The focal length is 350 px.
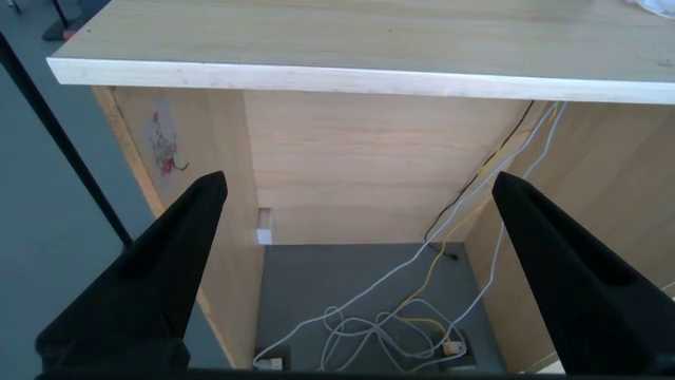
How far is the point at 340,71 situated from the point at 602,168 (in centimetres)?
70.2

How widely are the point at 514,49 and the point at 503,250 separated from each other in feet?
2.85

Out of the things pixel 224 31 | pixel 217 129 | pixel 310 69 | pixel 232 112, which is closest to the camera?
pixel 310 69

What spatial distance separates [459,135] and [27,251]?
4.664ft

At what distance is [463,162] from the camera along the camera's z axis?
0.97 m

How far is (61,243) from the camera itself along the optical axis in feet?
4.00

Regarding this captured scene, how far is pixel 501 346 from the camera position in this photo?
105.7 cm

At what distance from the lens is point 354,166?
963 millimetres

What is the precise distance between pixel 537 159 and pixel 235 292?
2.576 feet

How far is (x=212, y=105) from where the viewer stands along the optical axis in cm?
54.4

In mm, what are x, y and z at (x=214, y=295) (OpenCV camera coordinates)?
(-184, 150, 548)

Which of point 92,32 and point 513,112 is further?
point 513,112

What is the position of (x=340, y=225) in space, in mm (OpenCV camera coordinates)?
(22, 88, 1151)

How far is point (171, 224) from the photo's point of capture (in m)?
0.10

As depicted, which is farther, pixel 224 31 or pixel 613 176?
pixel 613 176

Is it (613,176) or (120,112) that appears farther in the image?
(613,176)

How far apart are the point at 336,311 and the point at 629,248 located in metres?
0.74

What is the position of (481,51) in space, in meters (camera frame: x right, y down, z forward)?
(0.126, -0.125, 0.296)

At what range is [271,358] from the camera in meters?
1.00

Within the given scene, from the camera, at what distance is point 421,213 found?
1.13 metres

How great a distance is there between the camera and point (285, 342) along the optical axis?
1022 mm

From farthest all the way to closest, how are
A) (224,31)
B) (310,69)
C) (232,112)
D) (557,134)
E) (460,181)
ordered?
(460,181) → (557,134) → (232,112) → (224,31) → (310,69)

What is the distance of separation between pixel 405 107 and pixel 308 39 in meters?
0.58
